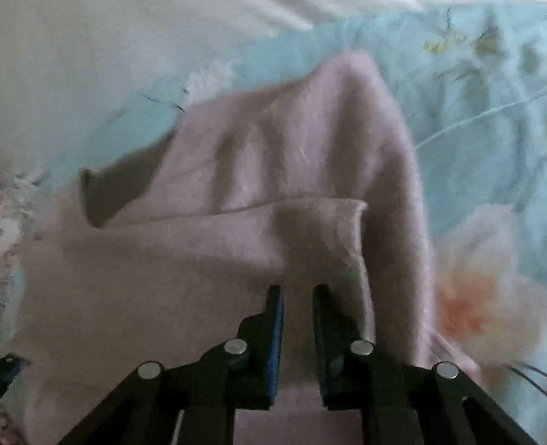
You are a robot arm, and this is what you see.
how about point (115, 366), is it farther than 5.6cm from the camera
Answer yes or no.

Yes.

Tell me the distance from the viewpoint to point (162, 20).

It's roughly 24.0cm from the lens.

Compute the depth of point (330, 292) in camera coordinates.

About 10.9cm.

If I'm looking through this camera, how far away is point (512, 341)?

Around 7.6cm.

